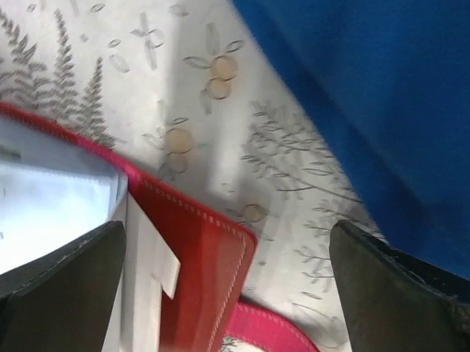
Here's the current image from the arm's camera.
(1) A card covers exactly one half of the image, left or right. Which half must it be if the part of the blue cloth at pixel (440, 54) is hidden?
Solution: right
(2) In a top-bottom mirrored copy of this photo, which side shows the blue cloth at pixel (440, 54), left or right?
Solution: right
